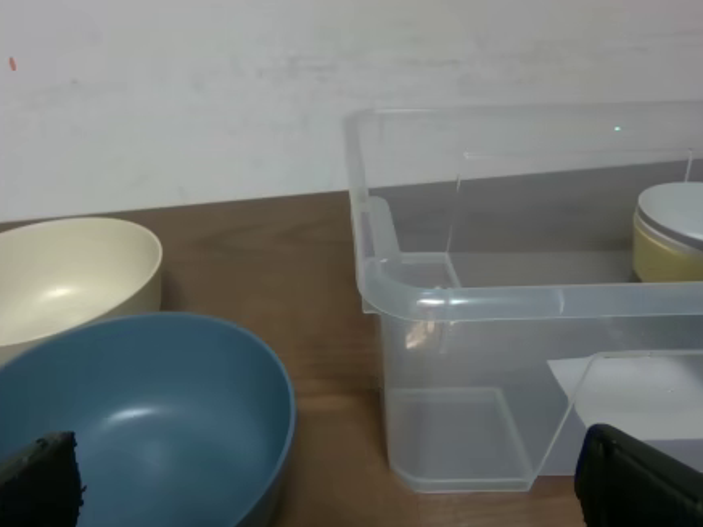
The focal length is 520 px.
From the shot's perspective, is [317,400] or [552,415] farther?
[317,400]

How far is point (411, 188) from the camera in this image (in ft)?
1.395

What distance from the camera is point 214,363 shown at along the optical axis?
30.6 centimetres

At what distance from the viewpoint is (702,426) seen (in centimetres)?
25.9

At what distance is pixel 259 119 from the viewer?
0.570 meters

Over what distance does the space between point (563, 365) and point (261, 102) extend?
0.442m

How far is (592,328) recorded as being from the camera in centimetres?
20.9

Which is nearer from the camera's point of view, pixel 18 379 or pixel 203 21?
pixel 18 379

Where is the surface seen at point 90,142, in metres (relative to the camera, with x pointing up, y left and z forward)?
(0.131, 0.280, 0.544)

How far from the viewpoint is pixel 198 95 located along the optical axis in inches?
21.43

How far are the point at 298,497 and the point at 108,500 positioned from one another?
10.3 cm

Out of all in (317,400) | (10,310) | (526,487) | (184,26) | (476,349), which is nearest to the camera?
(476,349)

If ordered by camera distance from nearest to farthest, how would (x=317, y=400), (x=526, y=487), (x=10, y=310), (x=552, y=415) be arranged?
(x=552, y=415)
(x=526, y=487)
(x=317, y=400)
(x=10, y=310)

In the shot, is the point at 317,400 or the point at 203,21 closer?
the point at 317,400

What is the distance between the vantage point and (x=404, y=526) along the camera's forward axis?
0.867 feet

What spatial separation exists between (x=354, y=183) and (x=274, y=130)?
0.315 meters

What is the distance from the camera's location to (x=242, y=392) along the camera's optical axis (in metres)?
0.299

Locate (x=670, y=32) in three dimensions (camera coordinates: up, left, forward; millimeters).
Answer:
(264, -363, 621)

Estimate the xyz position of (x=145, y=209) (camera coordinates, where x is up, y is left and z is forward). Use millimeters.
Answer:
(62, 239, 591)

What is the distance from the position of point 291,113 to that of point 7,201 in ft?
1.089

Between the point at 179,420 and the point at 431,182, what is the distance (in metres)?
0.260

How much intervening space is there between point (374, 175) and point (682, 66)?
1.544 ft

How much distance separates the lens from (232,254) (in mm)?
503
